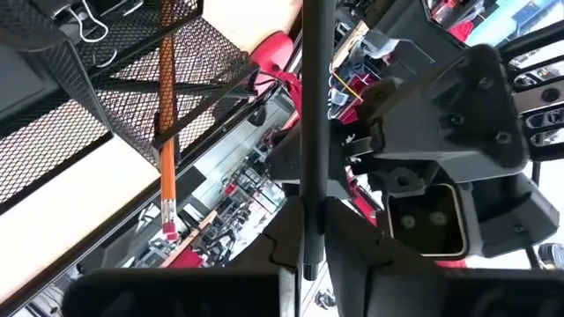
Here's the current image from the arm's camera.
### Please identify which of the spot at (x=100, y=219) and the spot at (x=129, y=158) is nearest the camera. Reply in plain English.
The spot at (x=100, y=219) and the spot at (x=129, y=158) differ in depth, and the closer of them is the spot at (x=129, y=158).

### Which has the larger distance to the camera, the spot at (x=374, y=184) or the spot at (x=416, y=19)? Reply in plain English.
Of the spot at (x=374, y=184) and the spot at (x=416, y=19), the more distant from the viewpoint is the spot at (x=416, y=19).

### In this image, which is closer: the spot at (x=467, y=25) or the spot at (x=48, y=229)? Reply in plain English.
In the depth comparison of the spot at (x=467, y=25) and the spot at (x=48, y=229), the closer one is the spot at (x=48, y=229).

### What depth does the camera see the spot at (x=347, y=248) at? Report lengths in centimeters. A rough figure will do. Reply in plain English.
The estimated depth of the spot at (x=347, y=248) from the camera is 7 cm.

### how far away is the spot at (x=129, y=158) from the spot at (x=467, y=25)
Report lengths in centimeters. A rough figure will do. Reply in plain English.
A straight line from the spot at (x=467, y=25) to the spot at (x=129, y=158) would be 228 cm long.

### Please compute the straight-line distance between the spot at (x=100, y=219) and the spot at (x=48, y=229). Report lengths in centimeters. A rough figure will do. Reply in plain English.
The Euclidean distance from the spot at (x=100, y=219) to the spot at (x=48, y=229) measures 13 cm.

